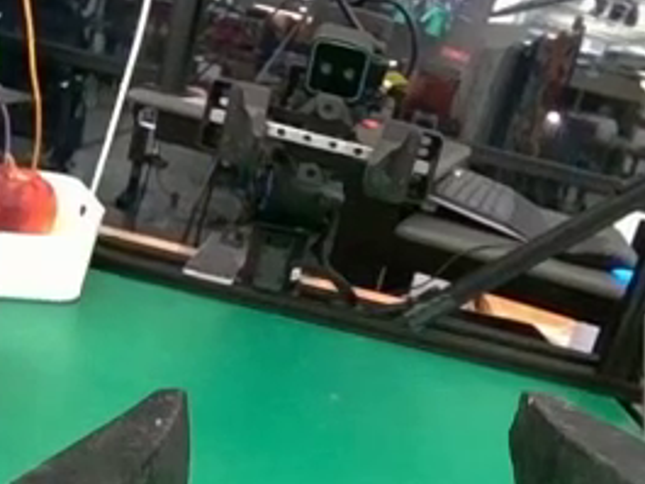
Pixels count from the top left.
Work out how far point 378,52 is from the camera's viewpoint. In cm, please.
61.9 cm
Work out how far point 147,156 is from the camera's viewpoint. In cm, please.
115.5 cm
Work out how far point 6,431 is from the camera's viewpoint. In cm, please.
45.1 cm
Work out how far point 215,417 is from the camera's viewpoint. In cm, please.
53.7 cm
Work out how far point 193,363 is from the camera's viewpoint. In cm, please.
61.6 cm
